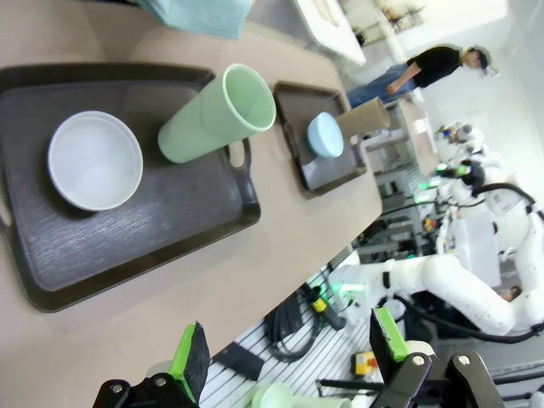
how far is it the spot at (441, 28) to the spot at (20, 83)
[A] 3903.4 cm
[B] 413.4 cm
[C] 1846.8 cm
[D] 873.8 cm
B
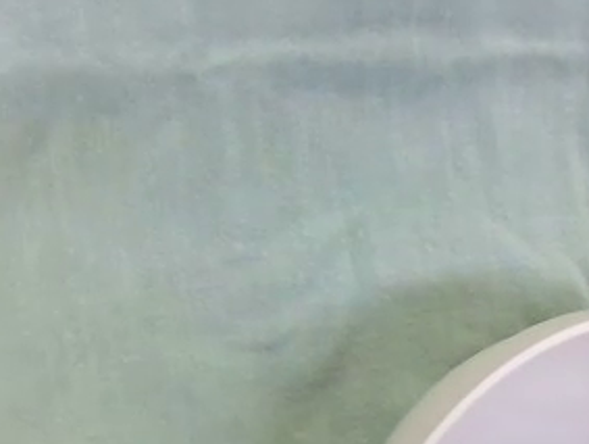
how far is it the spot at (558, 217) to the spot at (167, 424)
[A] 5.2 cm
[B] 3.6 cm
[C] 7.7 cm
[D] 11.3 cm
D
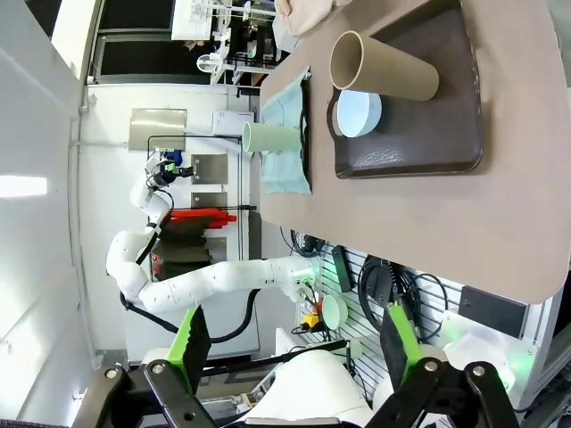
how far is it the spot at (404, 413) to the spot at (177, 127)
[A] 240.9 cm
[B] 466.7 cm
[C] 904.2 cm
B
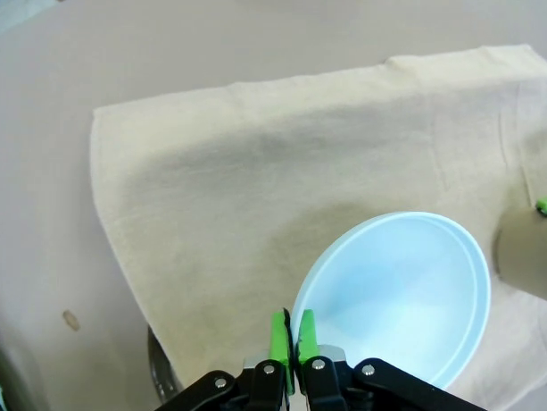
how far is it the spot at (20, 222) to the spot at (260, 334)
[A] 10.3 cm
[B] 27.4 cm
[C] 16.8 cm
C
